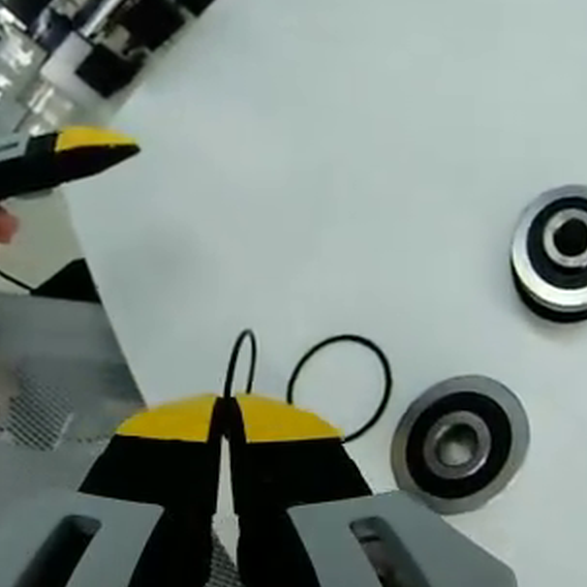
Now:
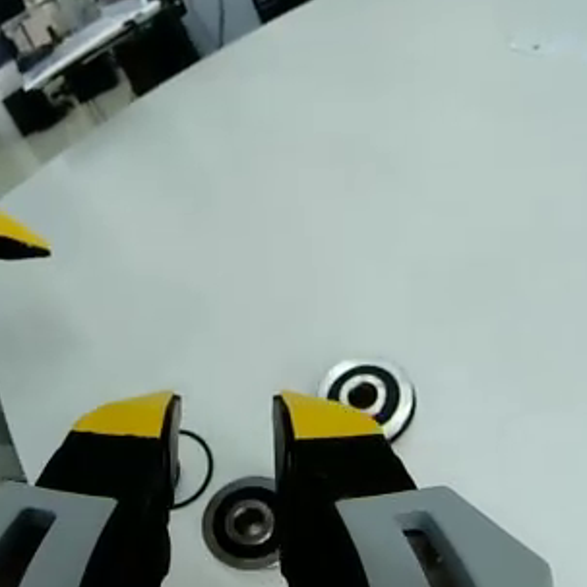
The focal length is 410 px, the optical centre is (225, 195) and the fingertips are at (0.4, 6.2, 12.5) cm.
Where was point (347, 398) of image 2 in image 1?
[552, 241]
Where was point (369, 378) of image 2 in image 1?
[576, 214]
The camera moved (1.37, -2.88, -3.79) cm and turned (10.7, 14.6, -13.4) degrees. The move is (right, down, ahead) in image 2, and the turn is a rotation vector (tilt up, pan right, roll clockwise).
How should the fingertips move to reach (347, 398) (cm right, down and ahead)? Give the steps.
In image 1: (552, 241)
Lens distortion: too large to triangulate
Depth: about 14.8 cm
Right of the camera: about 5.0 cm
Down from the camera: about 8.3 cm
Offset = (right, down, depth) - fingertips = (5.0, 8.3, 14.8) - (0.4, 6.2, 12.5) = (4.6, 2.1, 2.3) cm
Between the fingers? no
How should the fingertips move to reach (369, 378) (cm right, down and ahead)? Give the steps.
In image 1: (576, 214)
Lens distortion: too large to triangulate
Depth: about 15.0 cm
Right of the camera: about 5.9 cm
Down from the camera: about 7.5 cm
Offset = (right, down, depth) - fingertips = (5.9, 7.5, 15.0) - (0.4, 6.2, 12.5) = (5.5, 1.3, 2.5) cm
Between the fingers? no
